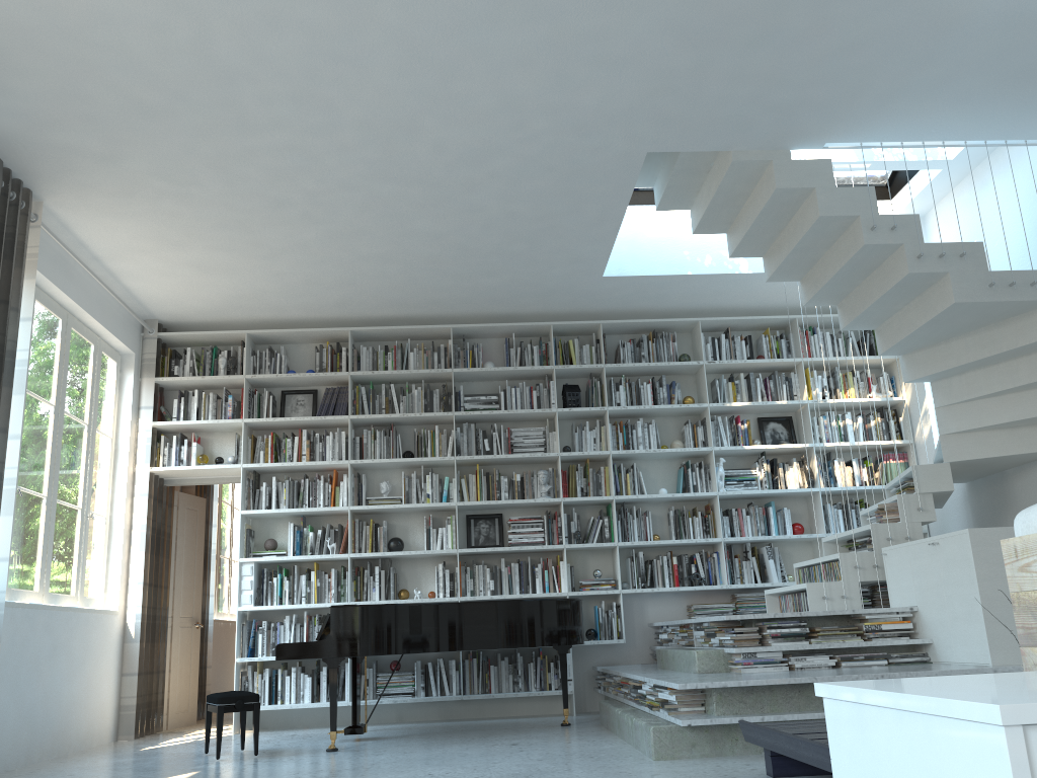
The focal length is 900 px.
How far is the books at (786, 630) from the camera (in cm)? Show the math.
Edges: (763, 630), (809, 630)
Physical size ≈ 25.8 cm
Apparent size = 809 − 763 = 46 px
Distance from the camera = focal length × physical size ÷ apparent size = 900 × 25.8 ÷ 46 = 504.8 cm
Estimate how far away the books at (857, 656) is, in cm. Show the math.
Edges: (837, 657), (887, 656)
Physical size ≈ 27.9 cm
Apparent size = √((887 − 837)² + (657 − 656)²) = 50 px
Distance from the camera = focal length × physical size ÷ apparent size = 900 × 27.9 ÷ 50 = 502.2 cm
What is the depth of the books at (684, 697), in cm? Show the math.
Edges: (657, 694), (705, 698)
Physical size ≈ 24.4 cm
Apparent size = √((705 − 657)² + (698 − 694)²) = 48 px
Distance from the camera = focal length × physical size ÷ apparent size = 900 × 24.4 ÷ 48 = 457.5 cm
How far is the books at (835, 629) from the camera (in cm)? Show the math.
Edges: (809, 629), (861, 629)
Physical size ≈ 29.7 cm
Apparent size = 861 − 809 = 52 px
Distance from the camera = focal length × physical size ÷ apparent size = 900 × 29.7 ÷ 52 = 514.0 cm
